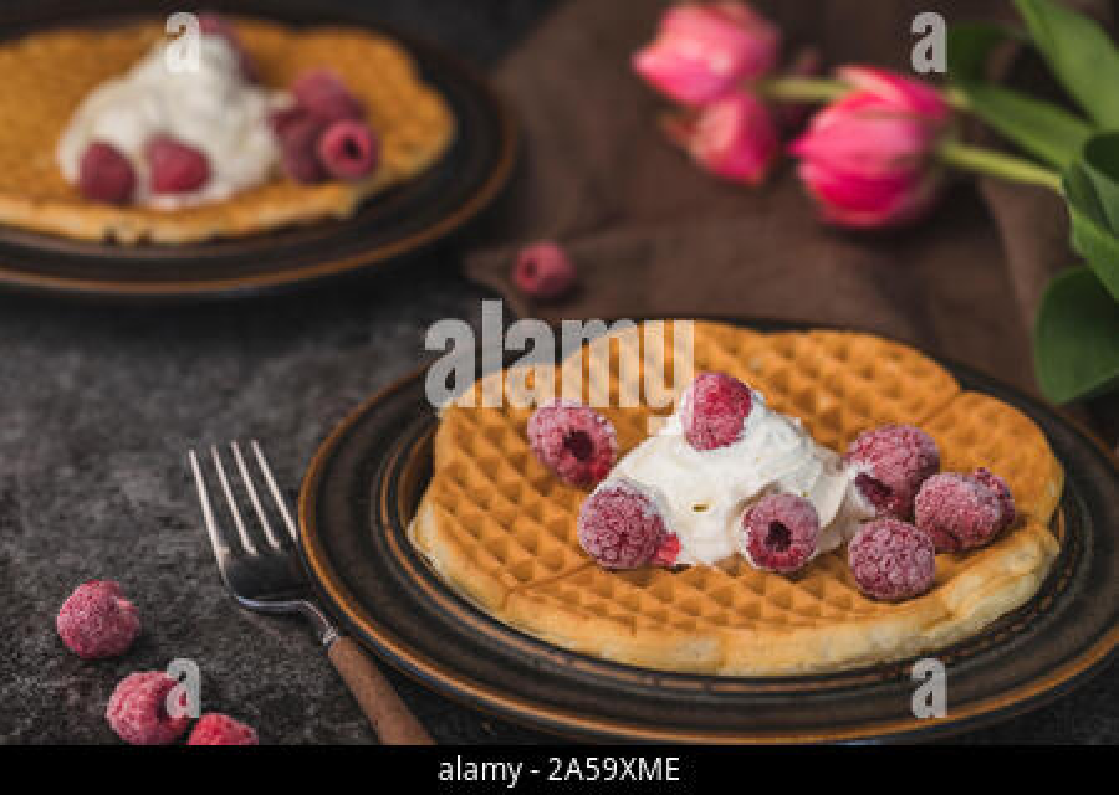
Prompt: how far apart the metal fork at 289,587 and the heart-shaped waffle at 734,602
[A] 7.0 cm [B] 12.2 cm
Response: [B] 12.2 cm

Prompt: Exceeds 2 cm in width: the pink tulip at 874,150?
[A] No [B] Yes
Response: [B] Yes

Prompt: Tell me if the raspberry at 893,465 is wider than 1 cm.
[A] No [B] Yes
Response: [B] Yes

Prompt: I need to know which of the heart-shaped waffle at 734,602 and the pink tulip at 874,150 is farther from the camera.
[A] the heart-shaped waffle [B] the pink tulip
Response: [B] the pink tulip

Prompt: What's the distance from my viewpoint to the metal fork at 289,587?
[A] 30.4 cm [B] 60.7 cm [C] 121.4 cm
Response: [B] 60.7 cm

